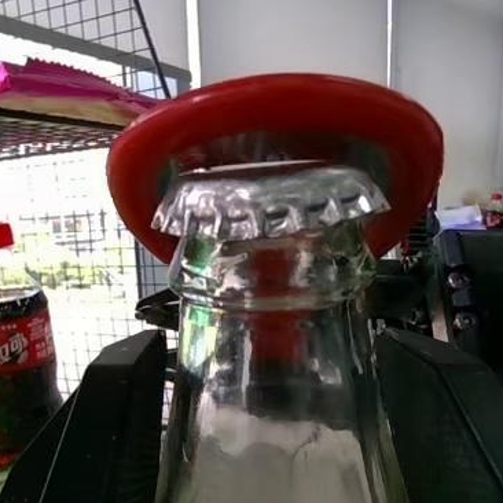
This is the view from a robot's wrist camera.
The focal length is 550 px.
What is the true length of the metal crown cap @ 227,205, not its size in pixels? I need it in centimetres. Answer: 3.3 cm.
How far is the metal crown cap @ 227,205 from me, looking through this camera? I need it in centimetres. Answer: 7.3 cm.
